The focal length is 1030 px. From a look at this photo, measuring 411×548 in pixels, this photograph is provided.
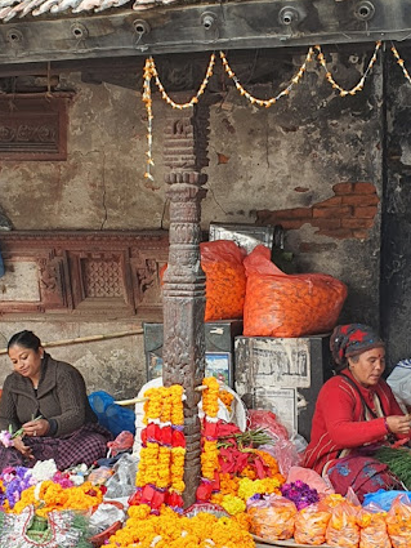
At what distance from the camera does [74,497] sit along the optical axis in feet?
19.5

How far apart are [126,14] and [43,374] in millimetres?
2732

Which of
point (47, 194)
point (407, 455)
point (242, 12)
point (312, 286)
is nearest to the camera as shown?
point (242, 12)

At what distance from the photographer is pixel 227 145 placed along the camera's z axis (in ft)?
27.3

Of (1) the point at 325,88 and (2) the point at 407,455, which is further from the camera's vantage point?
(1) the point at 325,88

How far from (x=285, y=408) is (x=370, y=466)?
134 centimetres

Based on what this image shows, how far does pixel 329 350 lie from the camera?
756 centimetres

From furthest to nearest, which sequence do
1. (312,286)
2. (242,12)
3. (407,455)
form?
(312,286) → (407,455) → (242,12)

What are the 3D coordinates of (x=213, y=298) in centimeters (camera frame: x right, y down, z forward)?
(6, 18, 762)

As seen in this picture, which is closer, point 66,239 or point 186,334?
point 186,334

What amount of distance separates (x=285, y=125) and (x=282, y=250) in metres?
1.00

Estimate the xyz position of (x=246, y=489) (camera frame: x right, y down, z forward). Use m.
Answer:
(0.25, 1.28, 6.17)

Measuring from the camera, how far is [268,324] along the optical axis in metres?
7.42

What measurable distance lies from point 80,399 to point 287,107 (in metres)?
2.84

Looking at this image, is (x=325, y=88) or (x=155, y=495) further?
(x=325, y=88)

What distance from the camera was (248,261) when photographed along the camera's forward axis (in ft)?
25.4

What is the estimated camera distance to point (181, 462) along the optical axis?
19.4ft

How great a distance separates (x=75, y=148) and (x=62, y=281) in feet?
3.71

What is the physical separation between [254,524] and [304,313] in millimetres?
1955

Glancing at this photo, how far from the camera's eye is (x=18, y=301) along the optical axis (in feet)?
29.4

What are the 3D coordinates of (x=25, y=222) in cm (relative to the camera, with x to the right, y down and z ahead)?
(-155, -44, 889)

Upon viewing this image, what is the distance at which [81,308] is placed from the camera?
8.79m

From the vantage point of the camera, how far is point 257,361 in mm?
7520
